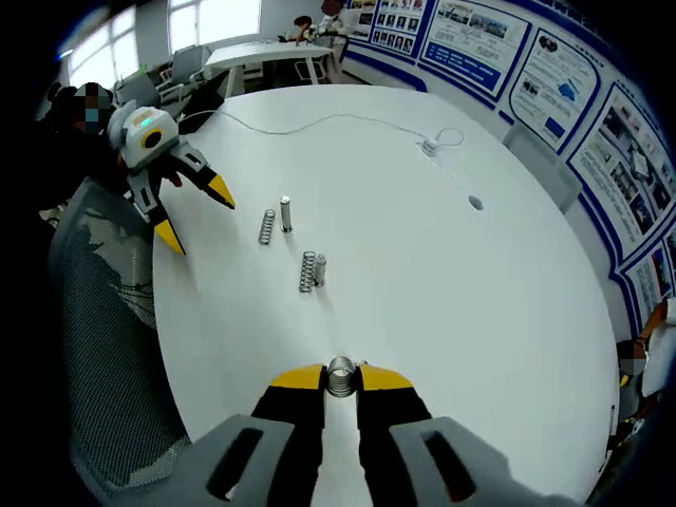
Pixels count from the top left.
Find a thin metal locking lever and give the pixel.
I can't find the thin metal locking lever in this picture.
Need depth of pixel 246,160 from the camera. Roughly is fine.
roughly 369 millimeters
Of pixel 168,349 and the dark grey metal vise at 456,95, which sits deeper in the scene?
I can't tell, because I don't see any dark grey metal vise.
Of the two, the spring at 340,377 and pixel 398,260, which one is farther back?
pixel 398,260
